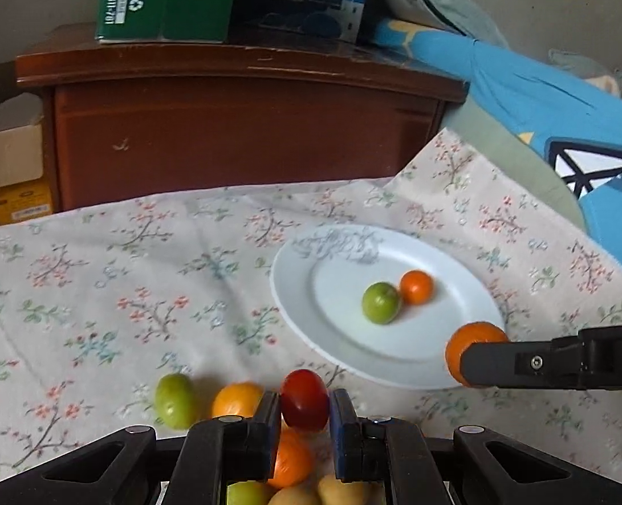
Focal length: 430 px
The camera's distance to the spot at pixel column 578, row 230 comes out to 36.7 cm.
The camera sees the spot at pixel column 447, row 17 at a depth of 50.8 cm.
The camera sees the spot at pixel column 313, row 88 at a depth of 41.4 cm.
